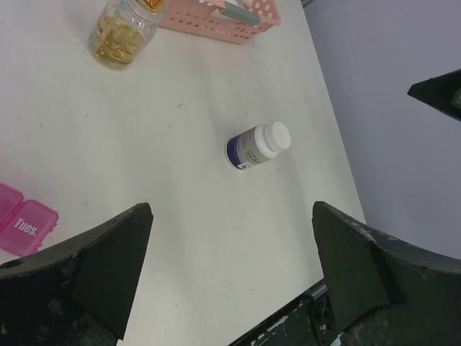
Tell me whether the white pill bottle is left or right of the end effector. Right for the white pill bottle.
Is the gripper's aim off the pink lattice basket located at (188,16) by no more than 3 cm? (yes/no) No.
Estimate how much forward motion is left before the fingertips draw level with the pink lattice basket. 32.4 cm from the fingertips.
need to line the fingers up with the magenta-pink pill-box strip, which way, left or right? From what I can see, left.
How far ahead along the tool axis is the white pill bottle from the TCP? 18.2 cm or so.
